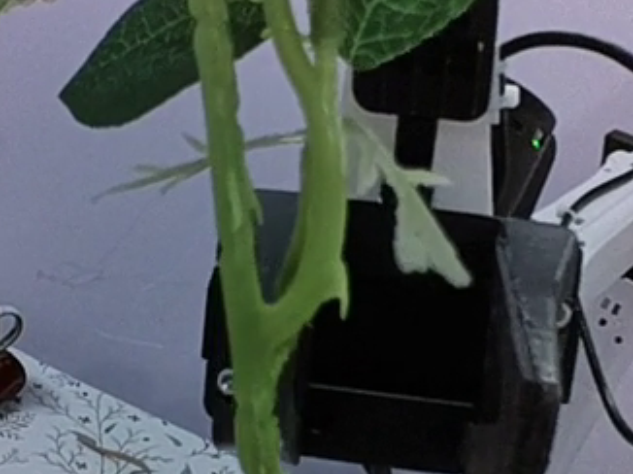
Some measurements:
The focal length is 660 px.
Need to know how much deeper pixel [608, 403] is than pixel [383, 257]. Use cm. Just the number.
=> 29.8
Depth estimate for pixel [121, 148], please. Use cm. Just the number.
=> 75.6
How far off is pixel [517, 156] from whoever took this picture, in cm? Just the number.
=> 25.0
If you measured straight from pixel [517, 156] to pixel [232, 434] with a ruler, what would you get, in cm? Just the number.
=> 16.2
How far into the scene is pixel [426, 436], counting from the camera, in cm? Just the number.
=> 16.1
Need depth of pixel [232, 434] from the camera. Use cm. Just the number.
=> 14.8
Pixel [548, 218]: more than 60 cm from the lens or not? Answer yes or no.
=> No.
